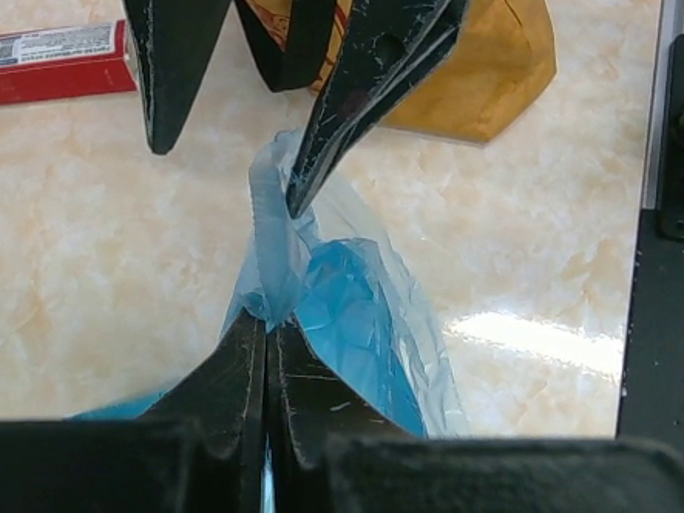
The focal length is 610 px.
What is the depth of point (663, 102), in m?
0.514
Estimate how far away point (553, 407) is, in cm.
43.6
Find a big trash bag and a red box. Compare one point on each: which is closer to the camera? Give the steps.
Big trash bag: at (326, 268), depth ≈ 17.5 cm
Red box: at (87, 59), depth ≈ 53.0 cm
Depths: 17.5 < 53.0
Closer: big trash bag
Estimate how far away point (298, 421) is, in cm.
7.9
